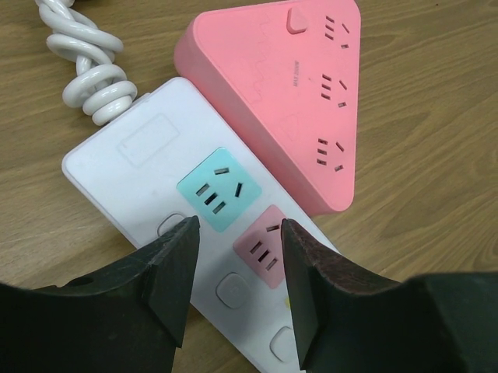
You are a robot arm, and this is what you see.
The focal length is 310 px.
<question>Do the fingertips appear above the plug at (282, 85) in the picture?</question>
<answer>no</answer>
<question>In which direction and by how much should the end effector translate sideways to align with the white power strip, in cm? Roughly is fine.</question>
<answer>3 to the left</answer>
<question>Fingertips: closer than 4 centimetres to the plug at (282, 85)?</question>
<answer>no</answer>
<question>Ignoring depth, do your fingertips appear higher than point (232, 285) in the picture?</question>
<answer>yes</answer>
